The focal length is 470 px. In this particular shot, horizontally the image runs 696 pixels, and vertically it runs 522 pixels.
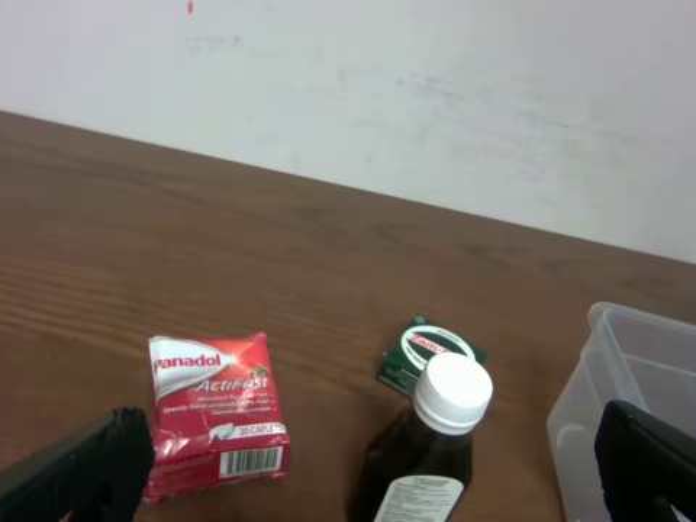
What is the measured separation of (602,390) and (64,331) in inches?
13.42

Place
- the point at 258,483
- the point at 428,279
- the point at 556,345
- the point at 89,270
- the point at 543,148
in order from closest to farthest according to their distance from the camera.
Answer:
the point at 258,483
the point at 89,270
the point at 556,345
the point at 428,279
the point at 543,148

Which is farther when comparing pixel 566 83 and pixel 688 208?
pixel 688 208

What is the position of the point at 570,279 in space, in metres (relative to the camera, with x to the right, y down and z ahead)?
(0.257, 0.021, 0.534)

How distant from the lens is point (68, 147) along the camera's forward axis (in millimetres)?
544

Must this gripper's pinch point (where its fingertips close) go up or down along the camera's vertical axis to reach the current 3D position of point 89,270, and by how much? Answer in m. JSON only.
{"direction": "up", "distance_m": 0.027}

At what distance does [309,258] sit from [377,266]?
68 mm

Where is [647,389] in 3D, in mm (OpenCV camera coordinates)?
(207, 89, 316)

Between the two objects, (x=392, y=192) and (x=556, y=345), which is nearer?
(x=556, y=345)

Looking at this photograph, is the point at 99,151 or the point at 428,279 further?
the point at 99,151

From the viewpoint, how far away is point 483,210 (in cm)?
62.2

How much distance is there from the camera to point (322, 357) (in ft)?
1.142

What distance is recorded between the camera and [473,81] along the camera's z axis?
538 millimetres

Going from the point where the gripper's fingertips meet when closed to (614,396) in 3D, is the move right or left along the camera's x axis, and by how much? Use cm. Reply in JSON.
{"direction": "right", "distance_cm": 14.2}

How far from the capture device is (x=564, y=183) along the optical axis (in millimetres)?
595

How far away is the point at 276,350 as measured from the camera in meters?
0.344

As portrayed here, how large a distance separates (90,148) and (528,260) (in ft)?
1.731

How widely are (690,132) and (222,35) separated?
565 mm

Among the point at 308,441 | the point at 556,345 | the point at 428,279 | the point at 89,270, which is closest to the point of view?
the point at 308,441

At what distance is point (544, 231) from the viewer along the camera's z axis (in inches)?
24.82

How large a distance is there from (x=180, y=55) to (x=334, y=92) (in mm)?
179

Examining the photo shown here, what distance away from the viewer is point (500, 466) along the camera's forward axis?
0.299 m

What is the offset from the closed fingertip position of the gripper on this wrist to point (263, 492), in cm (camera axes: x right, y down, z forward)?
(-4.8, 9.1, 15.9)

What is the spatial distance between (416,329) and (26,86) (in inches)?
21.65

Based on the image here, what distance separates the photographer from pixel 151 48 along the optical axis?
53.9 cm

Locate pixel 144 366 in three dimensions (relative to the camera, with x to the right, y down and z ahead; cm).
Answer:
(-13.2, 6.8, 30.8)

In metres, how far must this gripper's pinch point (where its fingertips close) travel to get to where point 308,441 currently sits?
0.208
